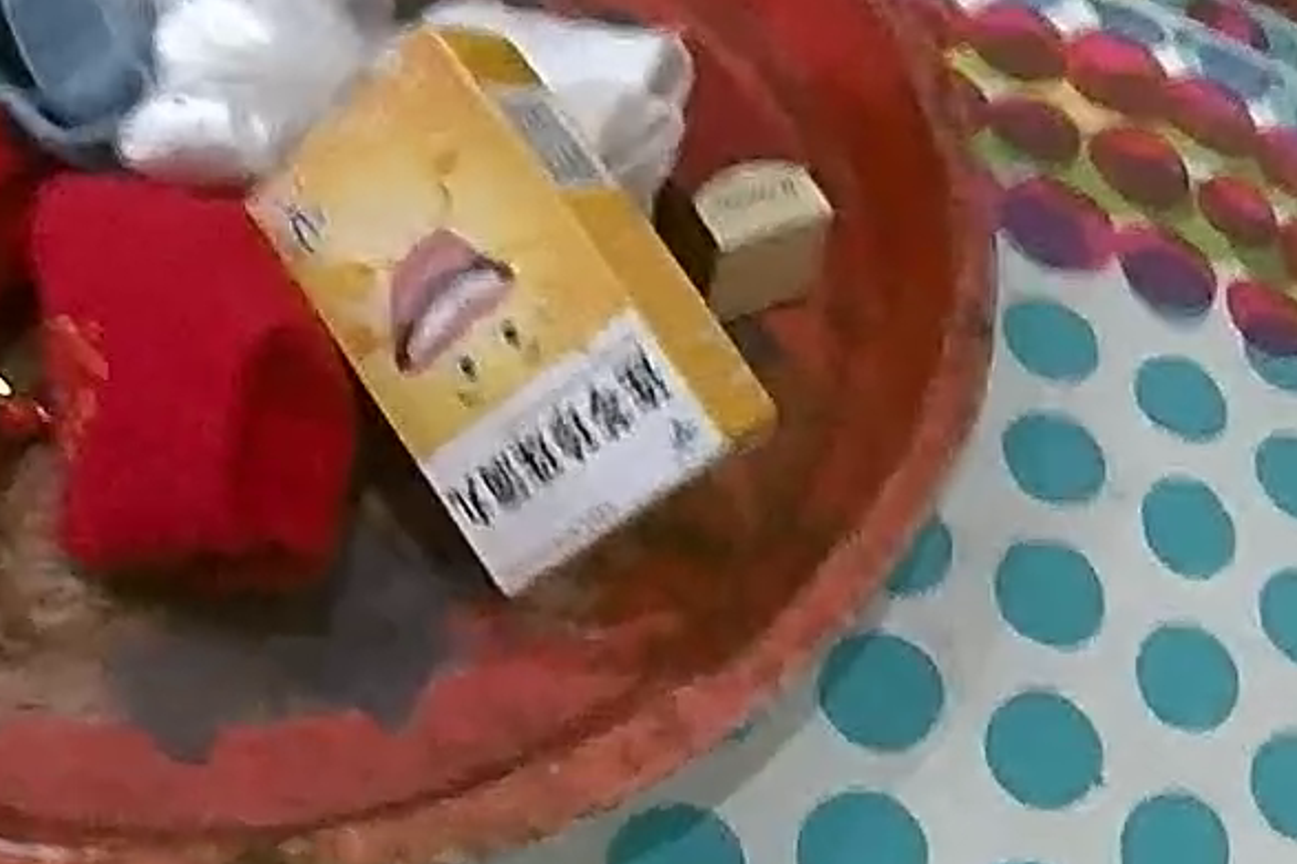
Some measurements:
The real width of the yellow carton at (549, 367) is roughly 5.6 centimeters.
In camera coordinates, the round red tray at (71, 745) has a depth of 24.2 centimeters.
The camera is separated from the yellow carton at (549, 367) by 22.2 centimeters.
